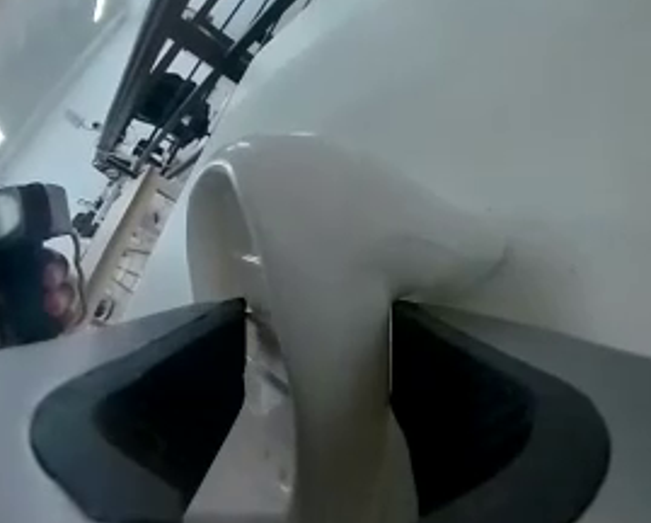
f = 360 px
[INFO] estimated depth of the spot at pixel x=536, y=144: 0.129 metres
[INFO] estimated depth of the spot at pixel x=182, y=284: 0.389 metres
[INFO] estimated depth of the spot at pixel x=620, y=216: 0.098 metres
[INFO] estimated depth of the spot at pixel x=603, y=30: 0.109 metres
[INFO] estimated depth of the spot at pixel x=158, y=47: 0.892 metres
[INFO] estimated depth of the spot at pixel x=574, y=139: 0.116 metres
